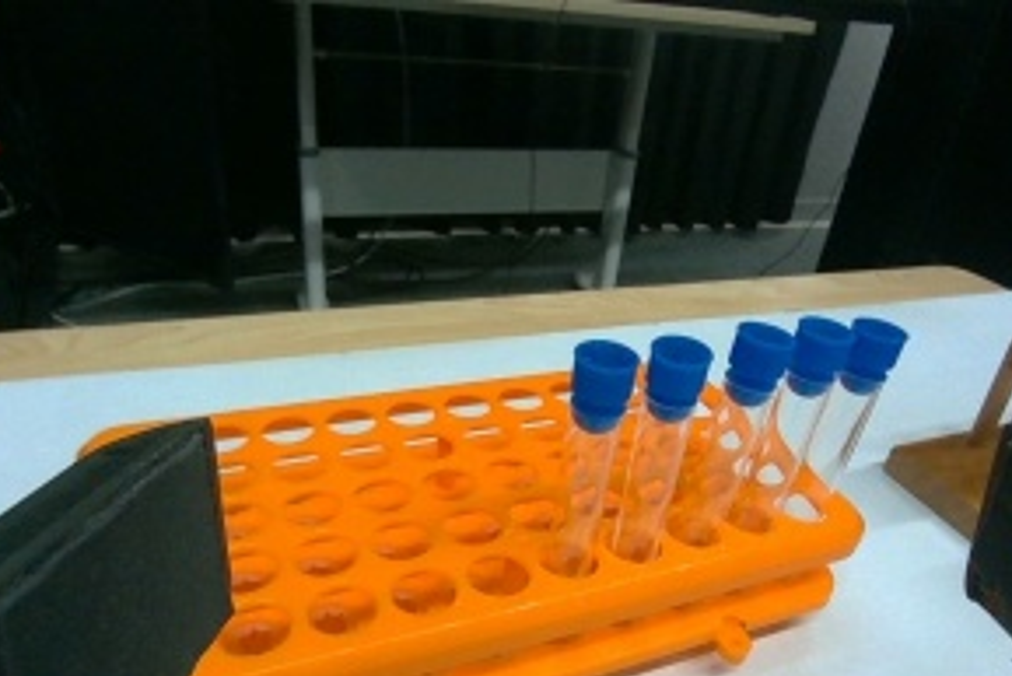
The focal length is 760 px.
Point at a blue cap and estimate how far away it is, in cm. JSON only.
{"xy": [604, 362], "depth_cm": 19.4}
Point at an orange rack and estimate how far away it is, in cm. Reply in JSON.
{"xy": [407, 625], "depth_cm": 20.1}
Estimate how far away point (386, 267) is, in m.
2.099
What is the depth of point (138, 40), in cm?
144.2
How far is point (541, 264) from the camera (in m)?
2.223
